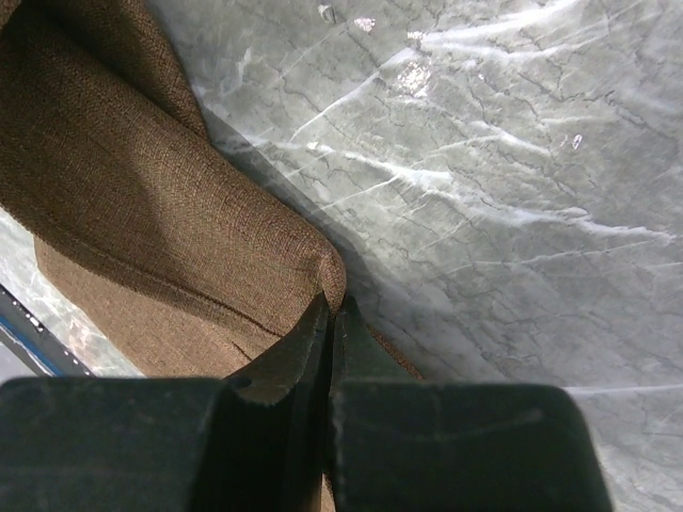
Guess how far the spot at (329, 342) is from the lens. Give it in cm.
About 10.6 centimetres

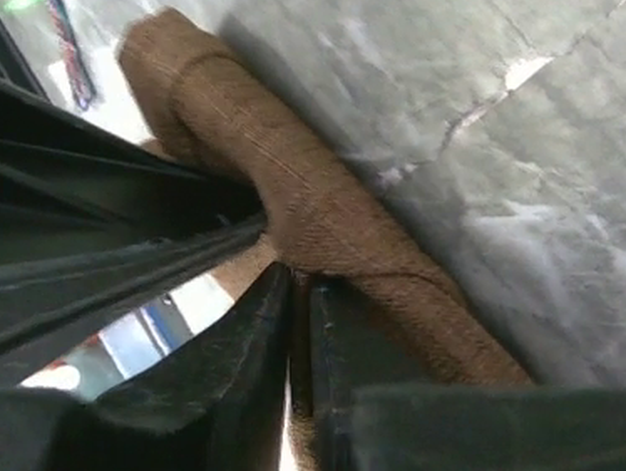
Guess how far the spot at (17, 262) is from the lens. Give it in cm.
About 12.6 centimetres

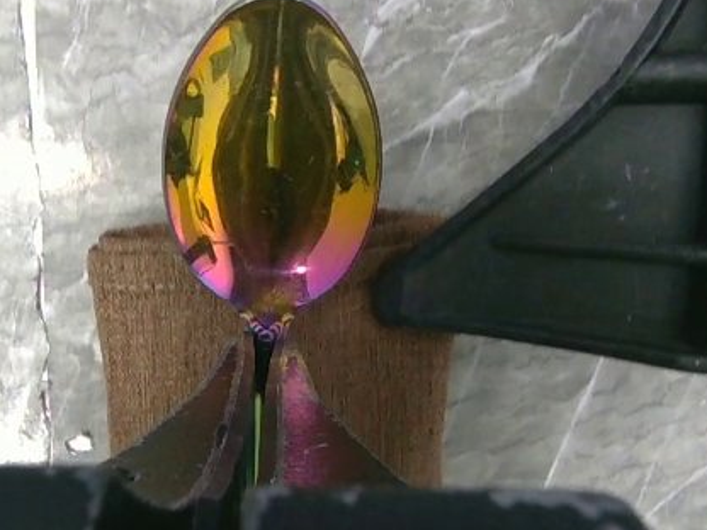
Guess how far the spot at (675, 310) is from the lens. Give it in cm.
About 15.1 centimetres

